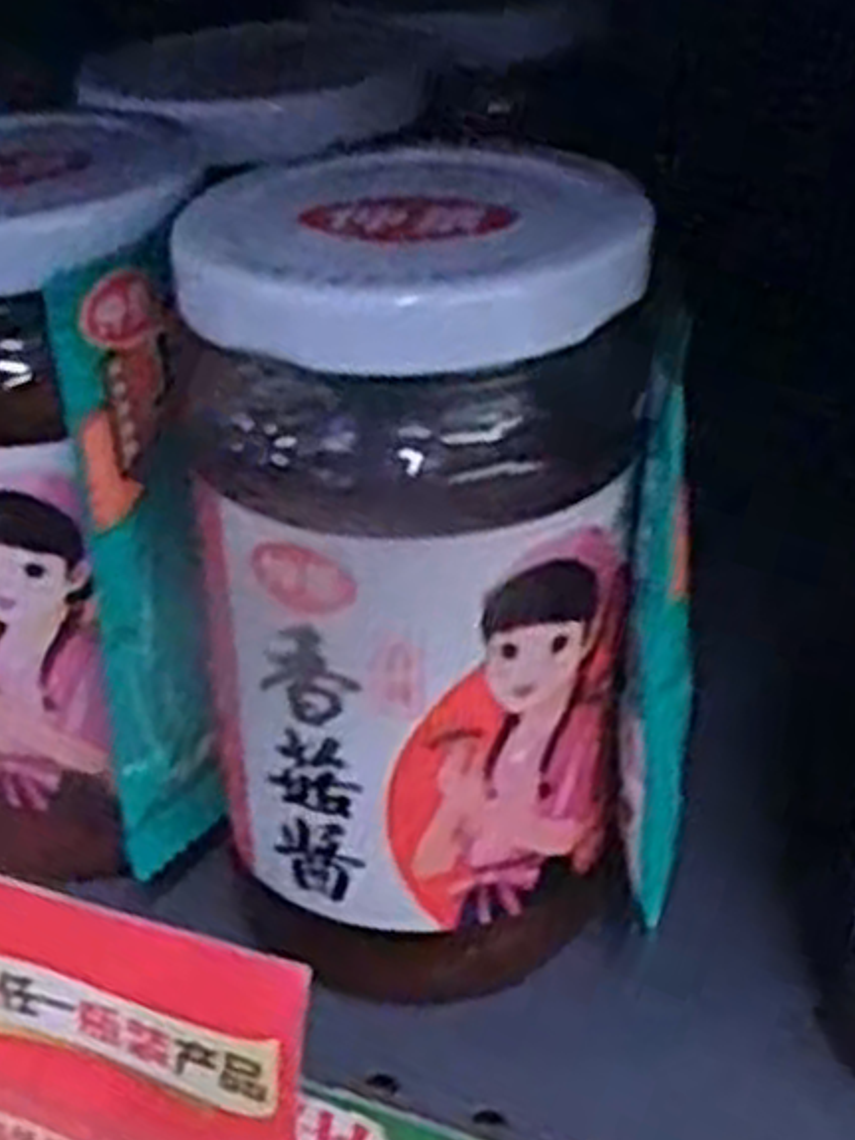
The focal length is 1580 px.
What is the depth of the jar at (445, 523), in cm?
22.7
